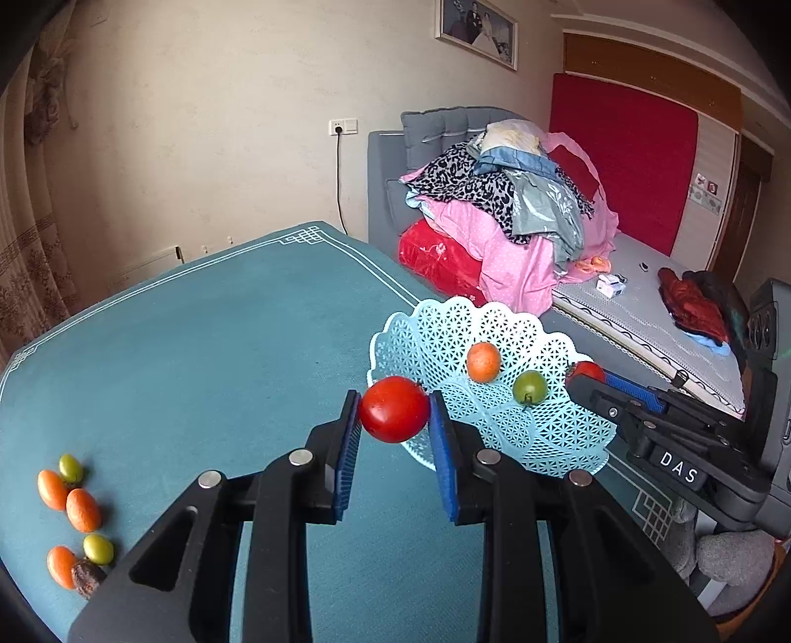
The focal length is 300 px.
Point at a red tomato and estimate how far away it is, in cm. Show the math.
Position in the image: (394, 409)
Edges: (370, 433), (418, 385)
Size in the image = √((418 - 370)² + (433 - 385)²) = 68 px
Physical size ≈ 2.6 cm
Depth = focal length × physical size / size in the image = 300 × 2.6 / 68 = 11.5 cm
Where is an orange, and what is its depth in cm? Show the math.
Position in the image: (484, 355)
Edges: (483, 342), (483, 383)
Size in the image = 383 - 342 = 41 px
Physical size ≈ 3.8 cm
Depth = focal length × physical size / size in the image = 300 × 3.8 / 41 = 27.8 cm
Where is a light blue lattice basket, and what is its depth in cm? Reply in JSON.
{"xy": [556, 436], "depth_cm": 22.7}
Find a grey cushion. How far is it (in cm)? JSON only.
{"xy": [429, 132], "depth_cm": 146.0}
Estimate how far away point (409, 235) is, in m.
1.599
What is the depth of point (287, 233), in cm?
55.4
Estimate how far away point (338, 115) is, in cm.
133.2
